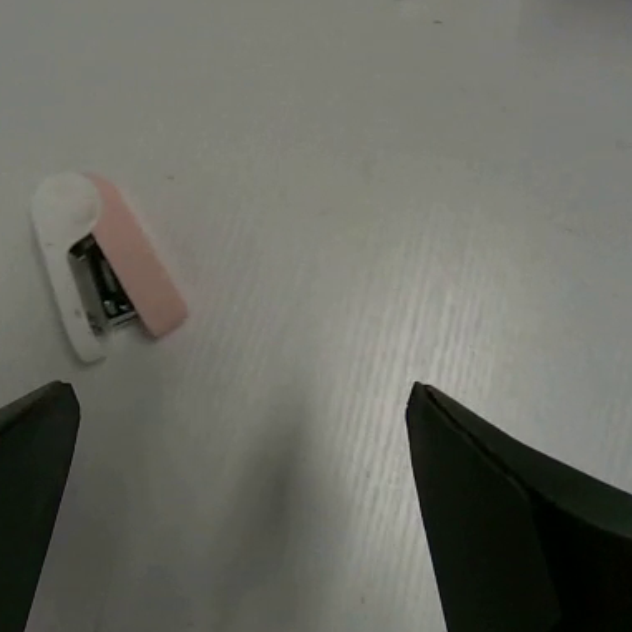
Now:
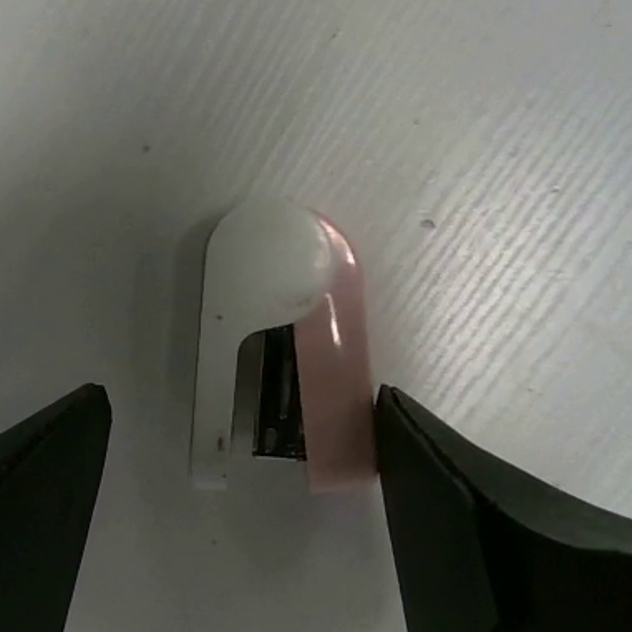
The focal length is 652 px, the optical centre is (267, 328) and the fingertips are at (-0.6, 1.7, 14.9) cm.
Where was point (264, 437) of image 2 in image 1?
[106, 307]
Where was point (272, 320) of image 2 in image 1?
[78, 235]
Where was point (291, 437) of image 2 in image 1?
[121, 301]
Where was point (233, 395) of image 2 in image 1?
[76, 288]
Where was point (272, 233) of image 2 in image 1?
[60, 187]
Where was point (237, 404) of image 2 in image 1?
[81, 293]
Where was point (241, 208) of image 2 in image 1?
[42, 183]
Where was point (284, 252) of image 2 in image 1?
[68, 194]
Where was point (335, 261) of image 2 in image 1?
[99, 189]
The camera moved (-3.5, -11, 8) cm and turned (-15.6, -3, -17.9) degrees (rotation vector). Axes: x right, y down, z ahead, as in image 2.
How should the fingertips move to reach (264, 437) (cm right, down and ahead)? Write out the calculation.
Same point in image 1: (106, 307)
Lens distortion: small
Without the rotation = (106, 307) rotated by (15.6, 3, 17.9) degrees = (177, 81)
Parallax in y = 81 − 437 = -356 px
Pixels from centre = 81 − 328 = -247 px
Depth = (focal length × move down − pixels from centre × move ahead) / parallax = (652 × (-11) − (-247) × 8) / (-356) = (-7172 − (-1976)) / (-356) = -5196 / (-356) = 14.6 cm
Right of the camera = (x − centre x) × depth / focal length = (264 − 267) × 14.6 / 652 = -0.1 cm
Down from the camera = (y − centre y) × depth / focal length = (437 − 328) × 14.6 / 652 = 2.4 cm
From the fingertips = (right, down, depth) − fingertips = (-0.1, 2.4, 14.6) − (-0.6, 1.7, 14.9) = (0.5, 0.7, -0.3) cm
Between the fingers? yes
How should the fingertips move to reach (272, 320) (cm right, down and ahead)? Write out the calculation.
Same point in image 1: (78, 235)
Lens distortion: small
Without the rotation = (78, 235) rotated by (15.6, 3, 17.9) degrees = (168, -8)
Parallax in y = -8 − 320 = -328 px
Pixels from centre = -8 − 328 = -336 px
Depth = (focal length × move down − pixels from centre × move ahead) / parallax = (652 × (-11) − (-336) × 8) / (-328) = (-7172 − (-2688)) / (-328) = -4484 / (-328) = 13.7 cm
Right of the camera = (x − centre x) × depth / focal length = (272 − 267) × 13.7 / 652 = 0.1 cm
Down from the camera = (y − centre y) × depth / focal length = (320 − 328) × 13.7 / 652 = -0.2 cm
From the fingertips = (right, down, depth) − fingertips = (0.1, -0.2, 13.7) − (-0.6, 1.7, 14.9) = (0.7, -1.9, -1.2) cm
Between the fingers? no
